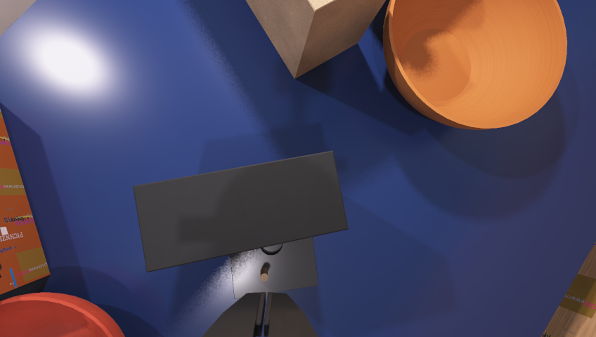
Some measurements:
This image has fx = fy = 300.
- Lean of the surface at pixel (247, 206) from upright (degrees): 90 deg
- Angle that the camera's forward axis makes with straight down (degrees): 8 deg
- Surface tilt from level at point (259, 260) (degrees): 0 deg
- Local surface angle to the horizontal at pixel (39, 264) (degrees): 90 deg
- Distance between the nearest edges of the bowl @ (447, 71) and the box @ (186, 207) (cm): 13 cm
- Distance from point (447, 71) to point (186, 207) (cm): 38 cm
